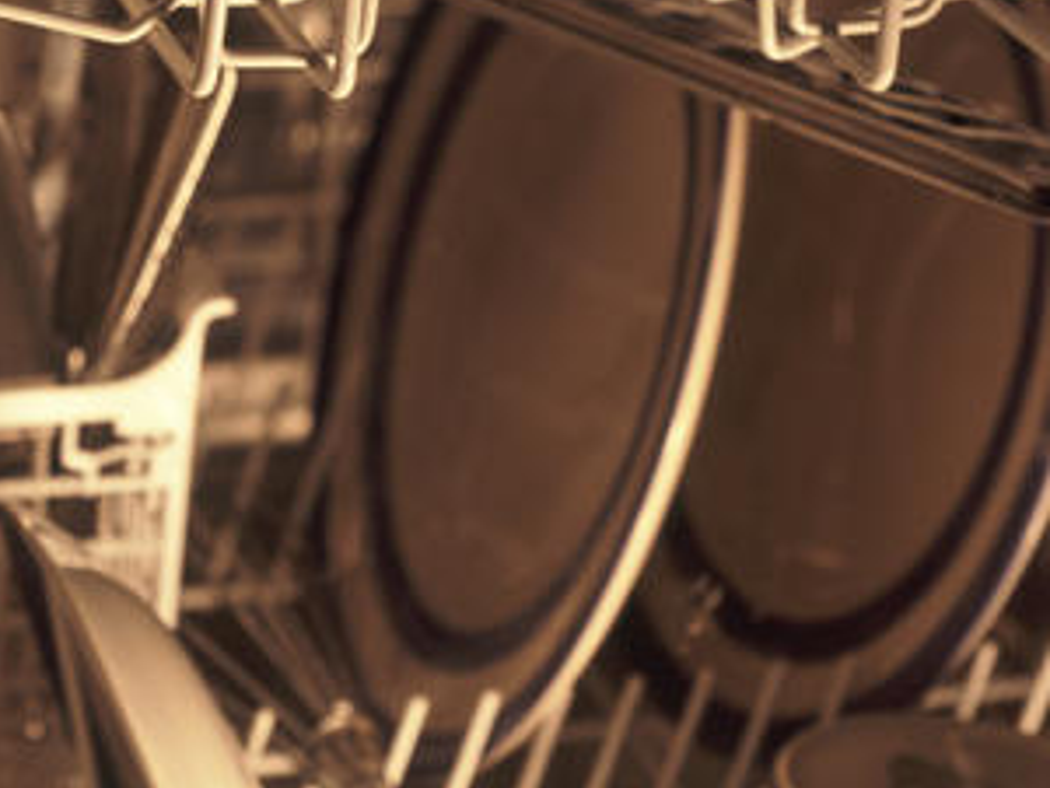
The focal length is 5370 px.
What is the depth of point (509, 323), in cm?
156.5
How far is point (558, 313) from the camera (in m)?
1.56
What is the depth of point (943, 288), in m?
1.50
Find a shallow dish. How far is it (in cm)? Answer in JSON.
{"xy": [519, 358], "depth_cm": 155.7}
